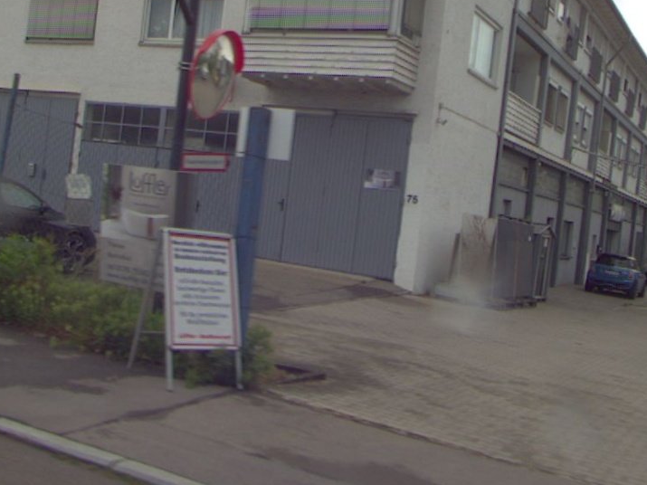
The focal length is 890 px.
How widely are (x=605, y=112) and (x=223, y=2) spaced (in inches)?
828

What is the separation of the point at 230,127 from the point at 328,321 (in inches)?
352

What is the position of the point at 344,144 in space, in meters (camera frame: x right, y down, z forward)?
(0.45, -2.10, 19.73)

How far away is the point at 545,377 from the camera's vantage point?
10.6 m

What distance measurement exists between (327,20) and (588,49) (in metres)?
16.8

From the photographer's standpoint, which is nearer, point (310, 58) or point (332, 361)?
point (332, 361)

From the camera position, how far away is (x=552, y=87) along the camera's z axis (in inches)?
1142

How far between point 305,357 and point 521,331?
24.1 feet

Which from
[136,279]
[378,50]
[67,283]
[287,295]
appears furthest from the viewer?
[378,50]

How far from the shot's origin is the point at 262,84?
20.3 m

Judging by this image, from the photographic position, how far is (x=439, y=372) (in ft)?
32.3

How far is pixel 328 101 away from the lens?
19968mm

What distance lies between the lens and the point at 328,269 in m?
19.8

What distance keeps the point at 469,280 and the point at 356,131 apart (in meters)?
4.01

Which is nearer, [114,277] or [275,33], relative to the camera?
[114,277]

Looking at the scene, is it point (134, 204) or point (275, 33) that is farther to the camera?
point (275, 33)

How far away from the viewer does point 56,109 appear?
77.2ft

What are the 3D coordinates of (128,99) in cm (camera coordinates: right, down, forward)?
(-503, -355, 2251)

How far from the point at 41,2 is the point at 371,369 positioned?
18.5 m

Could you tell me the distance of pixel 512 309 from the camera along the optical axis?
20.0 m

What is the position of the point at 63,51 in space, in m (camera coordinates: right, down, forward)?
(-6.99, -4.96, 23.48)

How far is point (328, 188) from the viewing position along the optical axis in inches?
783

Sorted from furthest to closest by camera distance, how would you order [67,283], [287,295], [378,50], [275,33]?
[275,33]
[378,50]
[287,295]
[67,283]
